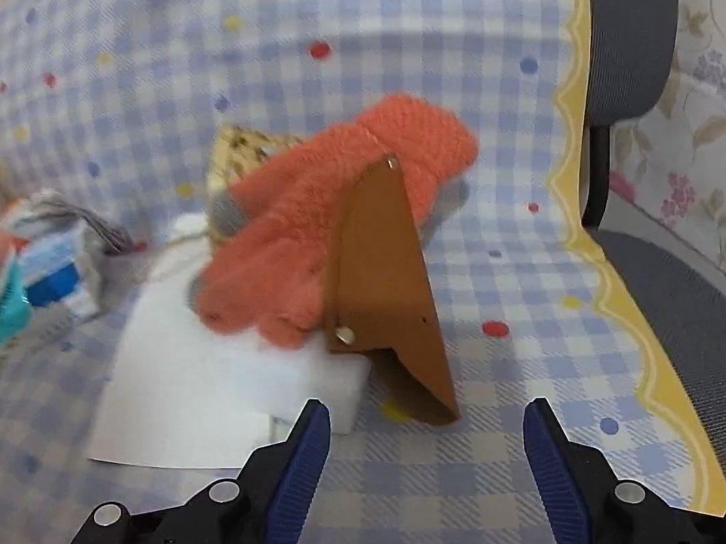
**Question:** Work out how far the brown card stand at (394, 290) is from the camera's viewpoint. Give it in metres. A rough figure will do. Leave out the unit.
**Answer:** 0.18

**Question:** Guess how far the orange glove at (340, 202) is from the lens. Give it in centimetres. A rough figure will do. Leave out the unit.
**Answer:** 21

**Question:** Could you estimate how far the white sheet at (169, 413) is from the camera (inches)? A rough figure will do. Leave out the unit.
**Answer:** 6

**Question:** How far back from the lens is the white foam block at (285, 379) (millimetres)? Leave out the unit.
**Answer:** 165

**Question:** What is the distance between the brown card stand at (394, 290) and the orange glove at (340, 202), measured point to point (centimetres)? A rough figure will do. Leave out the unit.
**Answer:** 6

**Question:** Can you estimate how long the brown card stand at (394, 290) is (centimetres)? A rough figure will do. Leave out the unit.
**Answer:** 11

